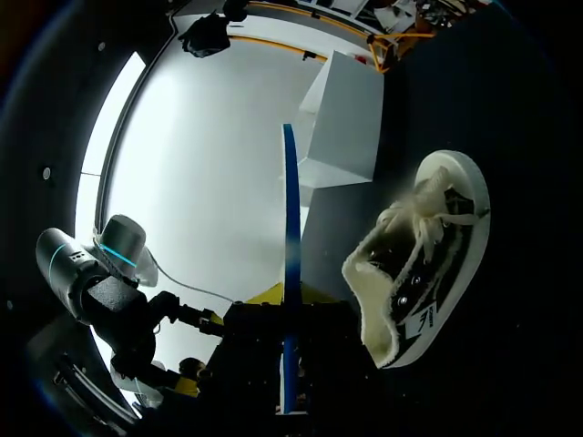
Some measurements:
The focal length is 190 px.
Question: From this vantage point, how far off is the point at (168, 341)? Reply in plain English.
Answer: Depth: 1.27m.

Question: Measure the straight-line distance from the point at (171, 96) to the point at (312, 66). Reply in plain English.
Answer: That's roughly 1.31m.

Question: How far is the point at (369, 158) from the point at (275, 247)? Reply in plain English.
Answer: Best guess: 1.34m.

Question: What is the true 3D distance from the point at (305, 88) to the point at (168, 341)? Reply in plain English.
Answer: It comes to 2.65m.

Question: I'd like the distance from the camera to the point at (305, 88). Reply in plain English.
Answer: The camera is 1.39m from the point at (305, 88).

